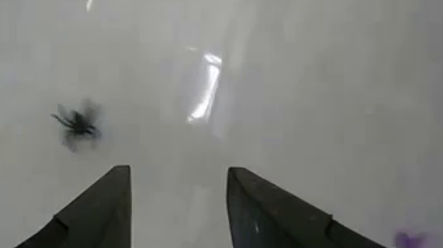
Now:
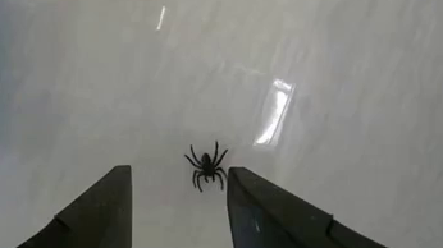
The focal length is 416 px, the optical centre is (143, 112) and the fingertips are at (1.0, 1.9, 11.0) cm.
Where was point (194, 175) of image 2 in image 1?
[65, 135]
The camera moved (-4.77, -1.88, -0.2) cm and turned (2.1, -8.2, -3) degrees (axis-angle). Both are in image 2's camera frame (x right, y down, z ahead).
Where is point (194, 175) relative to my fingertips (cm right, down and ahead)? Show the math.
Same point in image 1: (65, 135)
Lens distortion: small
With the camera's turn undone = (65, 135) rotated by (-2.1, 8.2, 3) degrees = (124, 147)
Shift in x = 124 − 194 = -70 px
Pixels from centre = 124 − 143 = -19 px
Depth = (focal length × move right − pixels from centre × move ahead) ÷ shift = (416 × (-4.77) − (-19) × (-0.2)) ÷ (-70) = (-1984.32 − 3.8) ÷ (-70) = -1988.12 ÷ (-70) = 28.4 cm
Right of the camera = (x − centre x) × depth ÷ focal length = (194 − 143) × 28.4 ÷ 416 = 3.5 cm
Down from the camera = (y − centre y) × depth ÷ focal length = (175 − 112) × 28.4 ÷ 416 = 4.3 cm
Offset = (right, down, depth) − fingertips = (3.5, 4.3, 28.4) − (1.0, 1.9, 11.0) = (2.5, 2.4, 17.4) cm
Would the fingertips close on that exact spot? no
